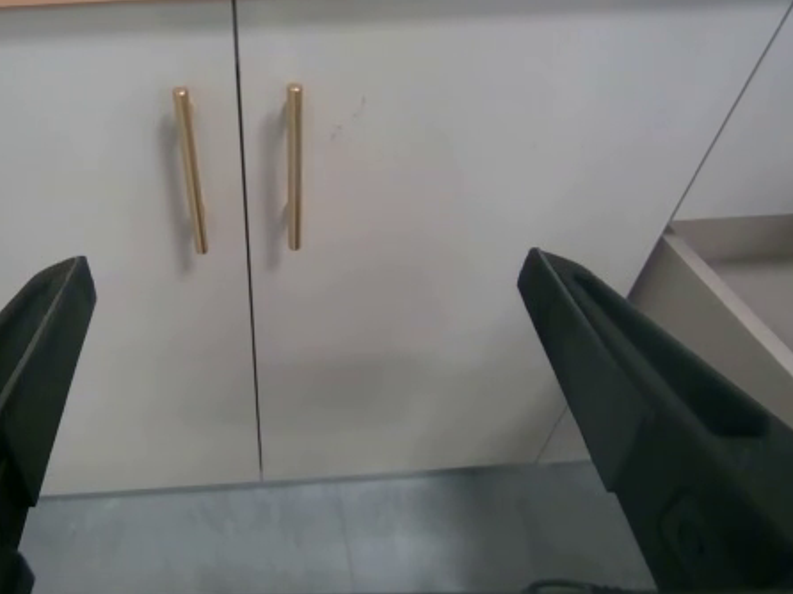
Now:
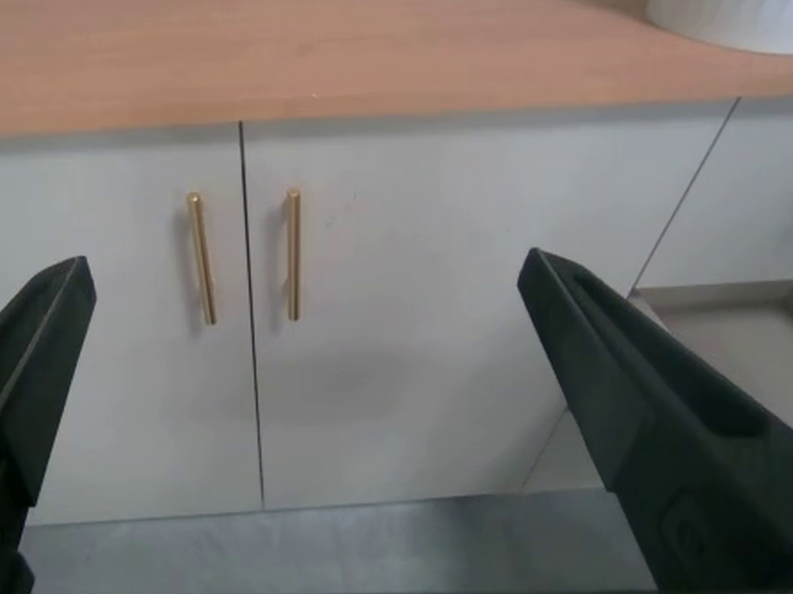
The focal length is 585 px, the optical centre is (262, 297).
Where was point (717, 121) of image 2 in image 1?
[782, 5]
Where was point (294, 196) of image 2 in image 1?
[295, 92]
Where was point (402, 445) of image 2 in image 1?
[411, 408]
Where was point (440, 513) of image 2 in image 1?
[449, 487]
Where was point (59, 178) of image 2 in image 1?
[28, 70]
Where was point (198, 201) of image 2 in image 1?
[185, 99]
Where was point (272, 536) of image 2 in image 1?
[271, 511]
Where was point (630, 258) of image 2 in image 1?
[666, 193]
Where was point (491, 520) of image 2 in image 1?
[504, 496]
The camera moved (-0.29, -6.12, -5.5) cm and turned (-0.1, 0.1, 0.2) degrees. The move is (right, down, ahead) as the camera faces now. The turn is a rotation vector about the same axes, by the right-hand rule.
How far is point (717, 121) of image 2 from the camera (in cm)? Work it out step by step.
Match in image 1: (782, 5)
Lens distortion: too large to triangulate
Depth ≈ 44.1 cm
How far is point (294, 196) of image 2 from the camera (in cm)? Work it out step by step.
Match in image 1: (295, 92)
Lens distortion: small
Without the rotation = (295, 92) rotated by (0.1, -0.1, -0.2) degrees = (293, 91)
Disparity in y = 91 − 196 = -105 px
Pixels from centre = 91 − 297 = -206 px
Depth = (focal length × move down − pixels from centre × move ahead) ÷ disparity = (585 × (-6.12) − (-206) × (-5.5)) ÷ (-105) = (-3580.2 − 1133) ÷ (-105) = -4713.2 ÷ (-105) = 44.9 cm
